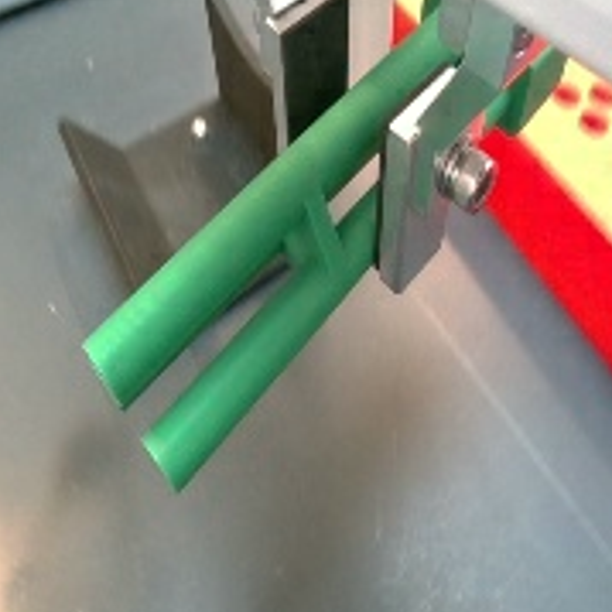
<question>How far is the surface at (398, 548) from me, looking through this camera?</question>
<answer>Its depth is about 22.5 centimetres.</answer>
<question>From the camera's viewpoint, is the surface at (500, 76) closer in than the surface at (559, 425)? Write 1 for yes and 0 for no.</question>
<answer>1</answer>
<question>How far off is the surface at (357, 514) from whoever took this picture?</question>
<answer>23.3 centimetres or so.</answer>
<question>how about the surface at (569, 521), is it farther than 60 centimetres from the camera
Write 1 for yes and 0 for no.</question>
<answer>0</answer>
